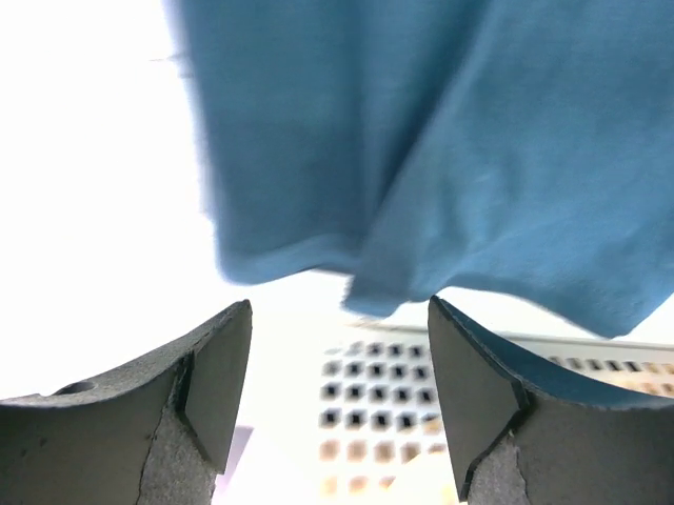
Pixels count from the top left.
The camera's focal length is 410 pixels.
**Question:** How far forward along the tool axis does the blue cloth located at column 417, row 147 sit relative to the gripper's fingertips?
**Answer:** approx. 3.2 centimeters

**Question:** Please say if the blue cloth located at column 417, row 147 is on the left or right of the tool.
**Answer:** right

